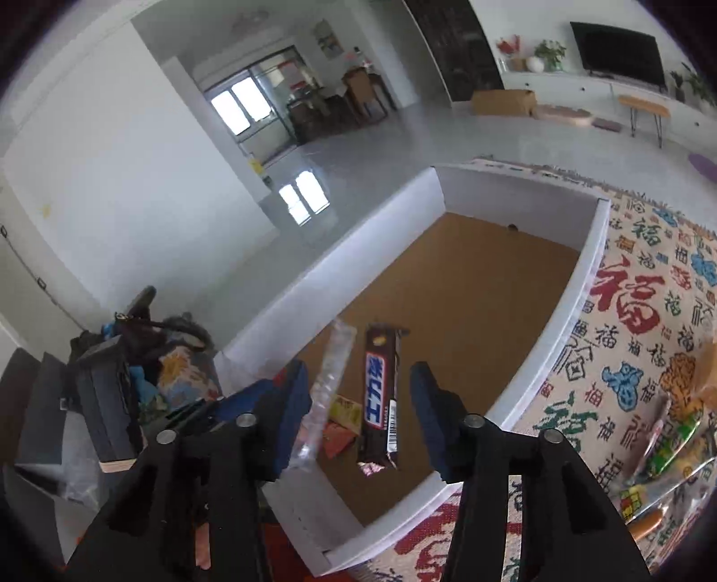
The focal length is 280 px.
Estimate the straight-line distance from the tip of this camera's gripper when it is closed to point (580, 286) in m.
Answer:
0.205

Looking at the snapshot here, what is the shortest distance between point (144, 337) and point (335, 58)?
4.679m

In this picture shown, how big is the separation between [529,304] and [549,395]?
0.388ft

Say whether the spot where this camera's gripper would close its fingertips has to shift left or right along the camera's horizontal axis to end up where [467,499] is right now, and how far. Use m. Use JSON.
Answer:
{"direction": "right", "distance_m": 0.026}

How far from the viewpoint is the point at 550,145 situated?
136.4cm

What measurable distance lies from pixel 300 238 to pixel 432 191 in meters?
1.566

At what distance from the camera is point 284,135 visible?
4.315 meters

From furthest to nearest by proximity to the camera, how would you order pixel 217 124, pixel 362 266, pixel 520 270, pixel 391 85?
pixel 391 85
pixel 217 124
pixel 362 266
pixel 520 270

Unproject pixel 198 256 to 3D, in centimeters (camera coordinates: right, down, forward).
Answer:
(-109.5, -28.2, 171.1)

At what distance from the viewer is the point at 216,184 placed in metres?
1.572

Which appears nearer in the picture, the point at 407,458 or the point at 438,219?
the point at 407,458

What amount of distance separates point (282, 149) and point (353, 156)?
2400 millimetres

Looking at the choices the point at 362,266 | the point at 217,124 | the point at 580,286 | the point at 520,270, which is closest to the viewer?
the point at 580,286

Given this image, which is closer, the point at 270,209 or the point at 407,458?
the point at 407,458

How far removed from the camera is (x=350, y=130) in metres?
3.637

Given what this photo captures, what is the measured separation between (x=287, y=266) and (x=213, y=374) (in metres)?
0.996

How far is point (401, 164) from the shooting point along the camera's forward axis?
81.11 inches

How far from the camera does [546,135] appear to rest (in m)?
1.443

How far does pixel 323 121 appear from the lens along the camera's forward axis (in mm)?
3810

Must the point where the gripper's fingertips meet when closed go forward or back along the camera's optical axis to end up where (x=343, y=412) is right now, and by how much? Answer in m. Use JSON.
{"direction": "forward", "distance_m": 0.174}

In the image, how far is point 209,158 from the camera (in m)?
1.464

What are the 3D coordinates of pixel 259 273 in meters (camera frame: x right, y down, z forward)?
(-0.655, -0.157, 1.831)

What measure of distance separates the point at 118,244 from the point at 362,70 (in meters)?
3.611

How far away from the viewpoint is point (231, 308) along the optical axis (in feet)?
5.605

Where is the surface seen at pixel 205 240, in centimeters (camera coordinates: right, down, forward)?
(-103.2, -39.0, 169.1)

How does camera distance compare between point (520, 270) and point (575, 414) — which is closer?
point (575, 414)

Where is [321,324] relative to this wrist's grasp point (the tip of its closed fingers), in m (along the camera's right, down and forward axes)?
(-0.052, 0.006, 0.293)
